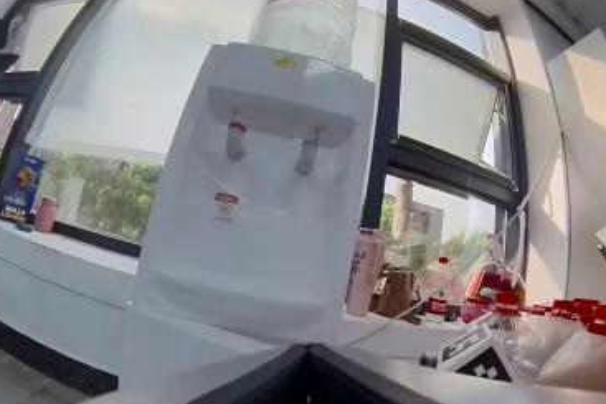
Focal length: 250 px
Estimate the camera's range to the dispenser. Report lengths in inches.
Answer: 14.6
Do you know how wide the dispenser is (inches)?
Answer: 11.8
